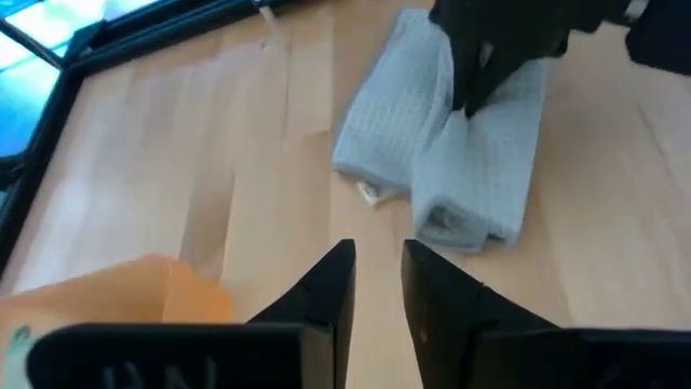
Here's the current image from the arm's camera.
depth to the folded grey waffle-weave towel at (x=454, y=141): 0.24m.
nearer the camera, the wooden tabletop at (x=205, y=162) or point (x=401, y=314): Point (x=401, y=314).
proximity winner point (x=132, y=212) vs point (x=529, y=106): Point (x=529, y=106).
how much farther point (x=229, y=211) is than point (x=373, y=346): 0.09m.
